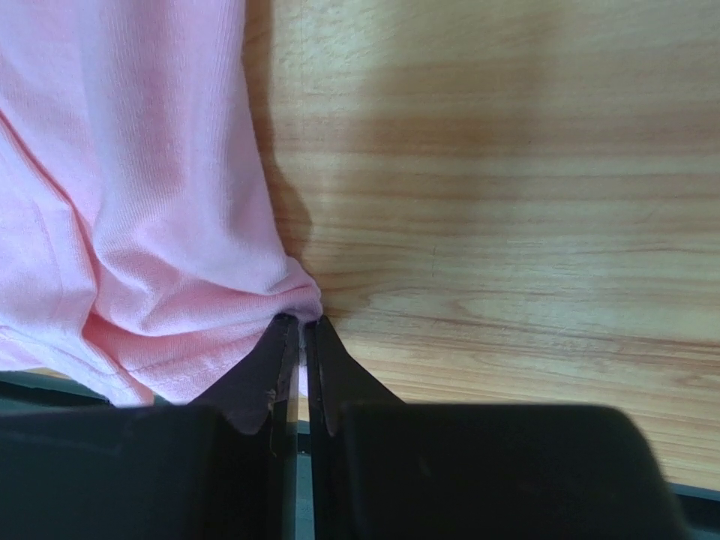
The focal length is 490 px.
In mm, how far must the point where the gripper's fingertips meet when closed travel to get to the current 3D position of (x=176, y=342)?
43

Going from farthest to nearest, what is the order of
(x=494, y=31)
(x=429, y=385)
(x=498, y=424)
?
(x=429, y=385) > (x=494, y=31) > (x=498, y=424)

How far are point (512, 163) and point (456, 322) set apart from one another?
50mm

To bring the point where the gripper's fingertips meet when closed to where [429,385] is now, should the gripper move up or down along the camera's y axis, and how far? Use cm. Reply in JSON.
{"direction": "down", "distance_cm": 2.1}

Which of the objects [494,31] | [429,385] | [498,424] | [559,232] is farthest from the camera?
[429,385]

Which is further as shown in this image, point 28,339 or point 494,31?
point 28,339

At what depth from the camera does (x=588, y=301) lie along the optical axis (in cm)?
12.3

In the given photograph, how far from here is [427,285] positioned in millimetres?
130

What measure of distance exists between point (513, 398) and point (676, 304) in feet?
0.178

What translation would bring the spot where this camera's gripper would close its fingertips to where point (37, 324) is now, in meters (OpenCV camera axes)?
(-0.091, 0.002, 0.003)

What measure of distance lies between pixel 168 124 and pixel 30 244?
2.75 inches

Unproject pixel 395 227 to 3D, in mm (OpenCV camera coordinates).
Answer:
(8, -10, 120)

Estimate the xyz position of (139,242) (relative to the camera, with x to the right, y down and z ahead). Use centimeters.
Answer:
(-6.0, -0.8, 12.6)

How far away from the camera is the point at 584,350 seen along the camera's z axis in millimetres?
134

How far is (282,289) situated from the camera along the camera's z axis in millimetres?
136

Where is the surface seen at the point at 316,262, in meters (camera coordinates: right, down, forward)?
(-0.012, -0.002, 0.133)

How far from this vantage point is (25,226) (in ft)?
0.446

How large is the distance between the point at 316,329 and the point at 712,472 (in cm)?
12.9

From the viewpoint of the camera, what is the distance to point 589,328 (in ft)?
0.422

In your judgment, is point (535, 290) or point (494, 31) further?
point (535, 290)

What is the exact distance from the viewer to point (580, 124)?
95 millimetres

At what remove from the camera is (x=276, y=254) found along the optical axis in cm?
12.7

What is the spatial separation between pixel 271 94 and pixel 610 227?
0.255 feet

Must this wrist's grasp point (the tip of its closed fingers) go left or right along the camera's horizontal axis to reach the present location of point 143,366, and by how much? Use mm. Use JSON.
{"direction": "left", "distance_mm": 54}

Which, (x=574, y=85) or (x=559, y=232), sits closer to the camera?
(x=574, y=85)

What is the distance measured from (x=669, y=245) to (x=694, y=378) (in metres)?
0.046

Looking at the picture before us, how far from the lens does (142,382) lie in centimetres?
15.6
